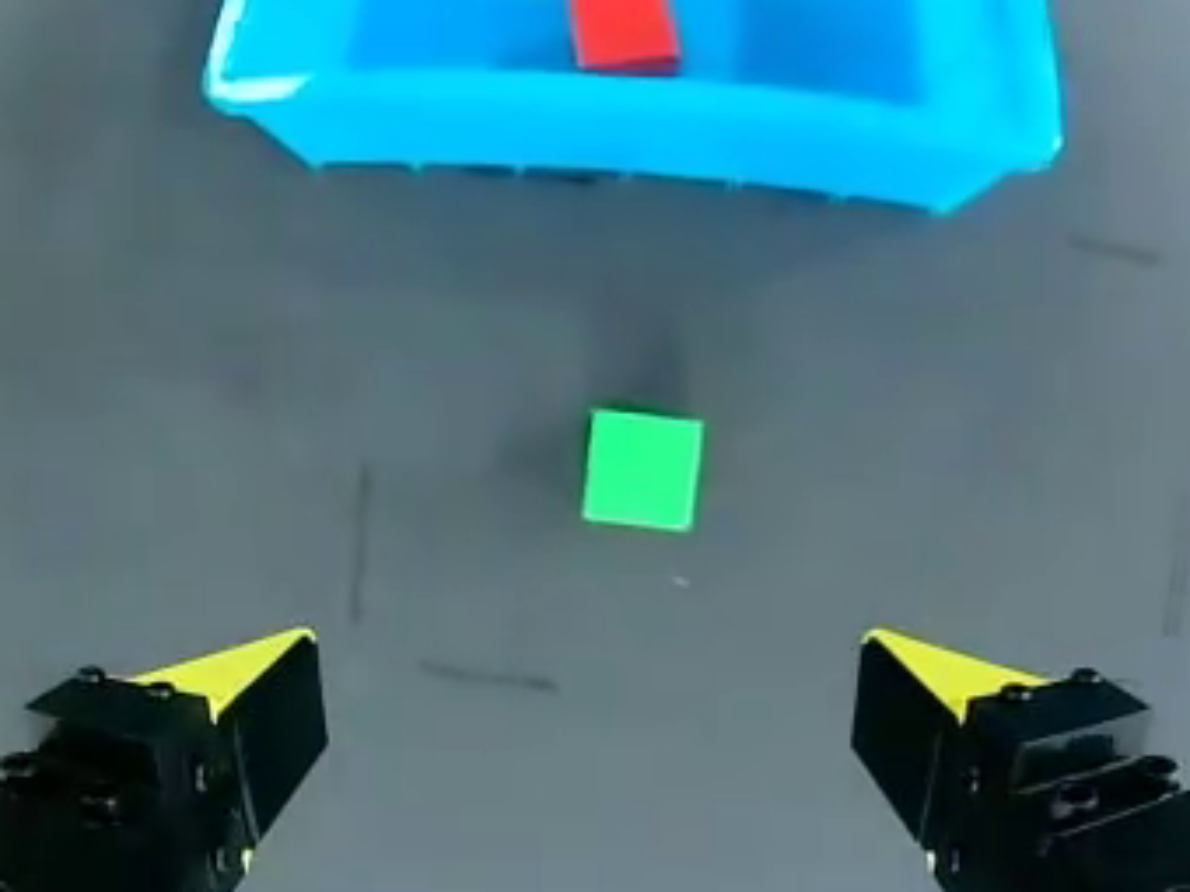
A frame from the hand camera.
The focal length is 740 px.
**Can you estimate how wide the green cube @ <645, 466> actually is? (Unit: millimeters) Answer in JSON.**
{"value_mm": 32}

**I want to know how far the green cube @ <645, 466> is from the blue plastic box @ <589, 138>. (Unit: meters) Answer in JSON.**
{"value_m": 0.092}

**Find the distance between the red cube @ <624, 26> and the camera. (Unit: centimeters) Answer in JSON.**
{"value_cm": 20.1}

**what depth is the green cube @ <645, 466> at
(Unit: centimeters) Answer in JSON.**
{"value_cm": 19.8}

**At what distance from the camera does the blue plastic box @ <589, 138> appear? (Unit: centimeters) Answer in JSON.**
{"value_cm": 19.7}

